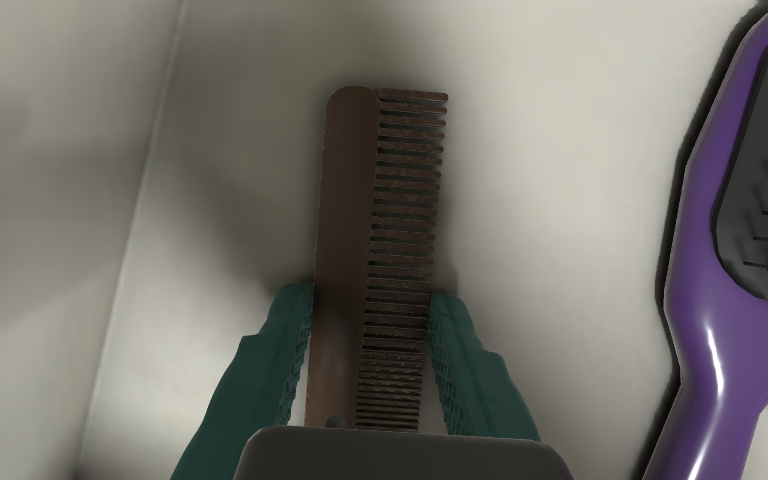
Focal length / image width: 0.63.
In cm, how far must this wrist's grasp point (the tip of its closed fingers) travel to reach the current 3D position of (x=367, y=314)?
0.2

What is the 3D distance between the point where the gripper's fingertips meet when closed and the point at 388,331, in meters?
0.009

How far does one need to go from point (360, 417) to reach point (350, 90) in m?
0.111

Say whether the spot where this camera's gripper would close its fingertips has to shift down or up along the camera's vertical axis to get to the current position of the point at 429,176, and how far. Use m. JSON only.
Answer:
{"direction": "up", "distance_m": 0.045}

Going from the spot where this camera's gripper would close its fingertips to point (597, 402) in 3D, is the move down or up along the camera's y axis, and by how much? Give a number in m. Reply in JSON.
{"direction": "down", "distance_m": 0.034}

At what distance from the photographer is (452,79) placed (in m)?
0.163

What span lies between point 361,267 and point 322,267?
0.043ft

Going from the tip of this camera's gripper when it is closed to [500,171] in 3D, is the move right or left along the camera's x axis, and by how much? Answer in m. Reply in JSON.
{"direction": "right", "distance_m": 0.044}

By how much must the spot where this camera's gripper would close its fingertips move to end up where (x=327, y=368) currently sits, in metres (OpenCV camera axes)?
(-0.015, 0.020, 0.000)

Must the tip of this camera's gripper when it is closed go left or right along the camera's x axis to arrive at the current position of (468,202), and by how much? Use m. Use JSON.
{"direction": "right", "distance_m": 0.033}

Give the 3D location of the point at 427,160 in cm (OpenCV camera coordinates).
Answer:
(1.4, -2.6, 16.2)

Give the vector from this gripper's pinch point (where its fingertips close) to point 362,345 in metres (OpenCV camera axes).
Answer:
(-0.003, 0.013, 0.004)

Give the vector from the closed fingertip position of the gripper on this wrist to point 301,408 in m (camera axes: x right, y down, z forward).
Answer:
(-0.025, 0.035, 0.006)

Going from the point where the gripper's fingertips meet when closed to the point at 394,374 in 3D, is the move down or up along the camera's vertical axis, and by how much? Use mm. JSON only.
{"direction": "down", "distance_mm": 22}

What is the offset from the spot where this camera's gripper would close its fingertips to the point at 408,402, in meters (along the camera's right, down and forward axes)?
(0.013, 0.032, 0.003)

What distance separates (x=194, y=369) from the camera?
6.71 inches

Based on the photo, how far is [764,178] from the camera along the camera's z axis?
0.486 ft

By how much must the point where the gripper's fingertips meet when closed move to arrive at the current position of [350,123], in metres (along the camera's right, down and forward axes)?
(-0.006, -0.062, -0.007)

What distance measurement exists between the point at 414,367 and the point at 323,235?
0.182ft

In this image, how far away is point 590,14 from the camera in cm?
16.2
